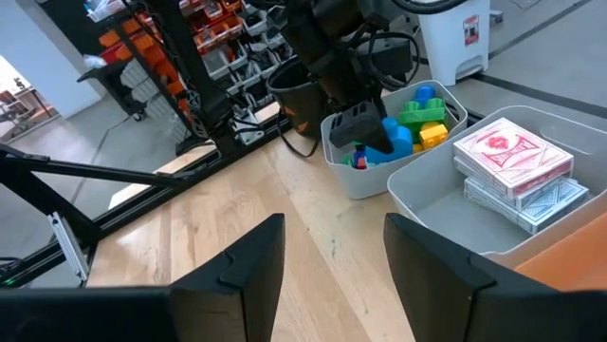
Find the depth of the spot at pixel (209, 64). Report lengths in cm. roughly 214.8 cm
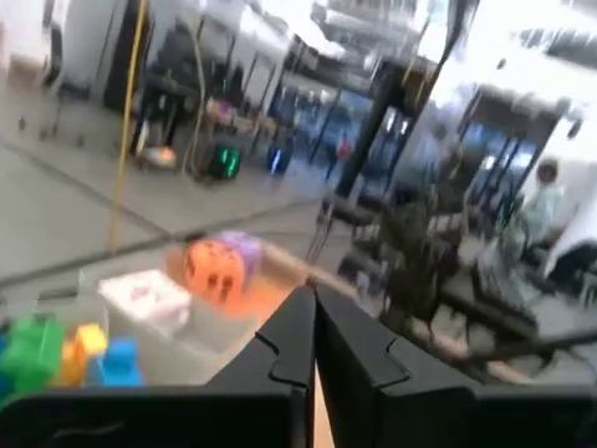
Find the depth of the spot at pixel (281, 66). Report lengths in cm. roughly 487.3 cm
